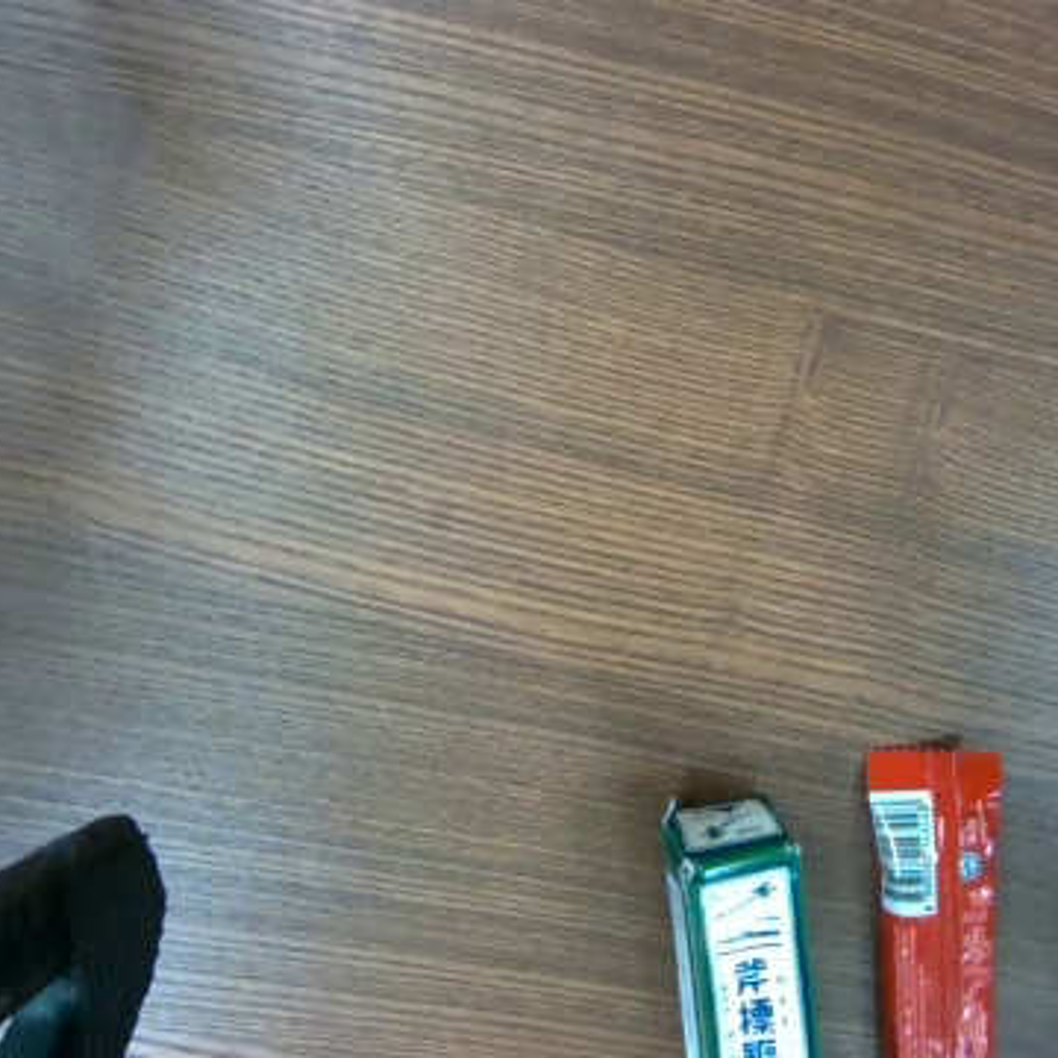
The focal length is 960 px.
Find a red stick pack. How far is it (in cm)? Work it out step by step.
Position in the image: (933, 783)
Endpoints: (883, 903), (994, 903)
Apparent size = 994 − 883 = 111 px
True size ≈ 3.0 cm
Distance from the camera = focal length × true size ÷ apparent size = 960 × 3.0 ÷ 111 = 25.9 cm
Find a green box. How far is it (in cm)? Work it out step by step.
Position in the image: (736, 862)
Endpoints: (673, 937), (804, 924)
Apparent size = √((804 − 673)² + (937 − 924)²) = 132 px
True size ≈ 3.1 cm
Distance from the camera = focal length × true size ÷ apparent size = 960 × 3.1 ÷ 132 = 22.5 cm
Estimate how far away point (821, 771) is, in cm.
25.1
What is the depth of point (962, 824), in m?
0.247
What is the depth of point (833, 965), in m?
0.257
